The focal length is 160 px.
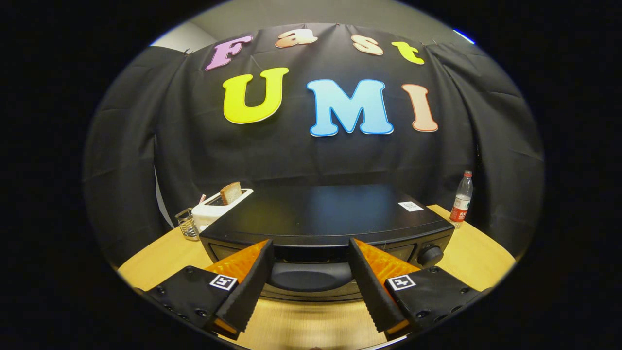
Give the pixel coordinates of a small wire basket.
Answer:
(186, 223)

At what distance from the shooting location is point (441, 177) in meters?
0.65

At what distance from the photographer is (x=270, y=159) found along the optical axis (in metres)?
0.65

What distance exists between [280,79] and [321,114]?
0.29 meters

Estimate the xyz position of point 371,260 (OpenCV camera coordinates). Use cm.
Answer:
(4.1, 6.8, 10.0)

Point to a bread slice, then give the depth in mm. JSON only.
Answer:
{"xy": [231, 192], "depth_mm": 437}

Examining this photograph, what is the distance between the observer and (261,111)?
60.8 centimetres

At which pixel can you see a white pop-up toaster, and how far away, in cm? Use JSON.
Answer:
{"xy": [214, 208], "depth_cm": 31.2}

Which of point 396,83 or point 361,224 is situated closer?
point 361,224

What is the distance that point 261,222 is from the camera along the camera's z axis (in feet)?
0.63

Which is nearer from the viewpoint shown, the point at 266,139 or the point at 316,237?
the point at 316,237

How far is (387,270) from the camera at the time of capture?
8.3 cm

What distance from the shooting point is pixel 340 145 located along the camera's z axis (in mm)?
638

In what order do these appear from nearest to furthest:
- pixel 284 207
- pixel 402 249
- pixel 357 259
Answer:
pixel 357 259, pixel 402 249, pixel 284 207

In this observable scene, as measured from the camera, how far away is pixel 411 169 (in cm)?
65.0

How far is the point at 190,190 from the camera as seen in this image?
660 millimetres

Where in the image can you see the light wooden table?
[160,257]

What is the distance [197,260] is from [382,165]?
2.548ft

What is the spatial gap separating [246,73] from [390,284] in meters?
0.96

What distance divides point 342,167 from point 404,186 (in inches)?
12.47

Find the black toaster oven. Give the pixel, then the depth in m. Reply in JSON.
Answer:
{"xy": [330, 216], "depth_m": 0.207}

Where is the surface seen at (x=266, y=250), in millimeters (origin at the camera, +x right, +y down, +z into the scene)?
(-42, 68, 121)

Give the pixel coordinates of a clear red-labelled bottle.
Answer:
(461,197)
